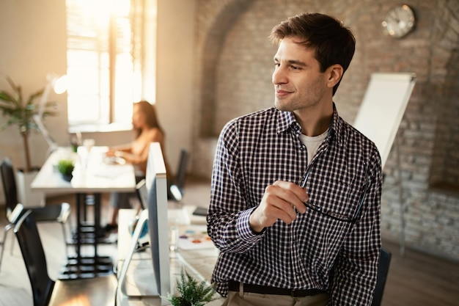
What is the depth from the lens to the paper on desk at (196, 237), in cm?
235.4
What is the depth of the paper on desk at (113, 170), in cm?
396.6
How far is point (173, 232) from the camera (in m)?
2.29
